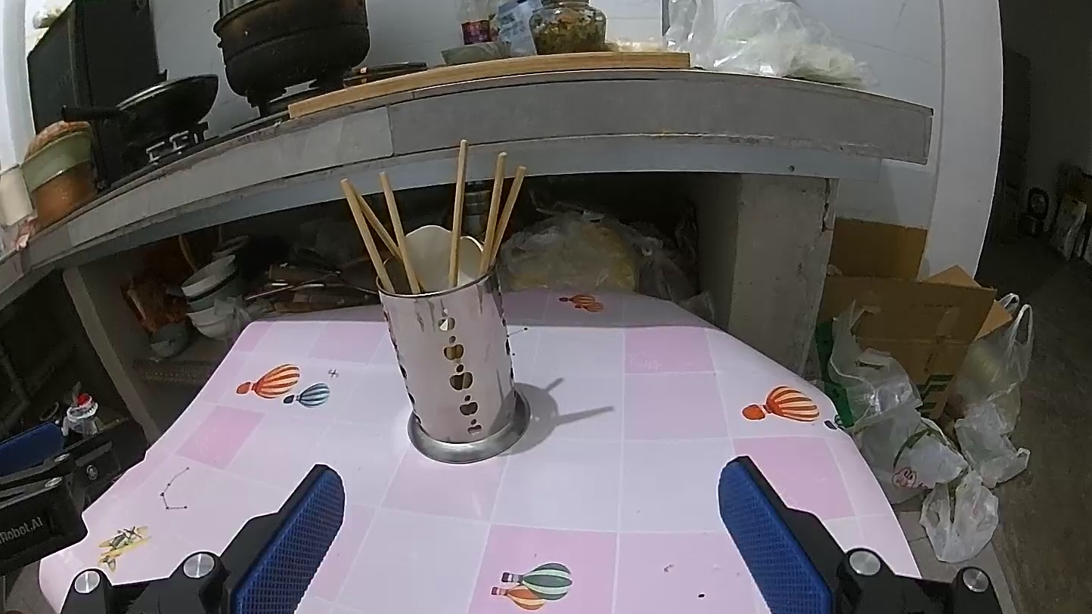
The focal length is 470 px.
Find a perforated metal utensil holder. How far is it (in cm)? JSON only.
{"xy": [451, 339], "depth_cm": 35.2}
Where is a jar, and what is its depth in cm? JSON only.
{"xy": [564, 25], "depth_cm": 63.1}
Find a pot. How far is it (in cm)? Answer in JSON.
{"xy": [308, 32], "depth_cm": 55.5}
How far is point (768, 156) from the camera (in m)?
0.440
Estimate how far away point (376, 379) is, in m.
0.522
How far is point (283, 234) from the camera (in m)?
1.123
